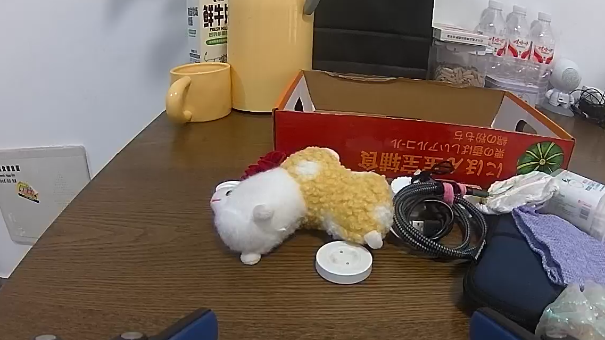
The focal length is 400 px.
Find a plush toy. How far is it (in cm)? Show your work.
Position in the image: (309, 190)
Endpoints: (214, 214), (391, 191)
Span in pixels = sqrt((391 - 214)^2 + (214 - 191)^2) = 178 px
True span ≈ 13.1 cm
Distance from the camera = focal length * true span / span in pixels = 400 * 13.1 / 178 = 29.4 cm
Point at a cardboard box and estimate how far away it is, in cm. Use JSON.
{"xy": [392, 127], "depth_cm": 38.3}
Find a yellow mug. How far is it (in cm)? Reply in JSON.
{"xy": [200, 89], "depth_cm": 53.6}
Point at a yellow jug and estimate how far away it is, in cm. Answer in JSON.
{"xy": [274, 0], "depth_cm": 52.0}
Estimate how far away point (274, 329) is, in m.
0.235
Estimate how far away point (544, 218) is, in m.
0.298
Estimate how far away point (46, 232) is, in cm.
29.6
